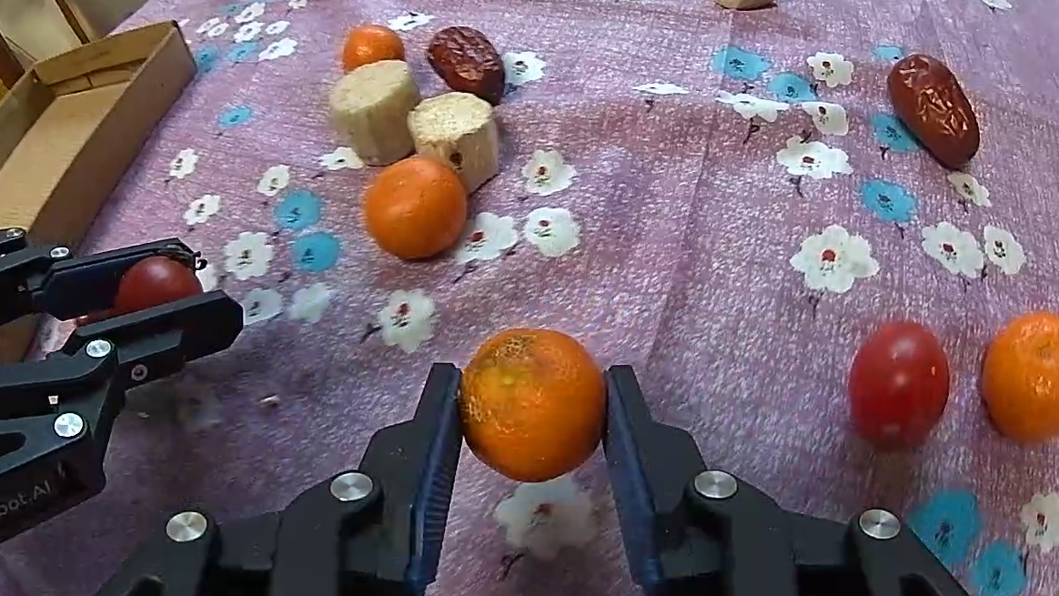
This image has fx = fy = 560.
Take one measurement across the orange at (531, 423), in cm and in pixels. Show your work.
Actual size ≈ 3.1 cm
Edge pixels: (529, 482), (536, 329)
Size in pixels = √((536 − 529)² + (482 − 329)²) = 153 px
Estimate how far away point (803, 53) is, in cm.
21.6
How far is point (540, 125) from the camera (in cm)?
20.7
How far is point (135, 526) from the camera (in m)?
0.14
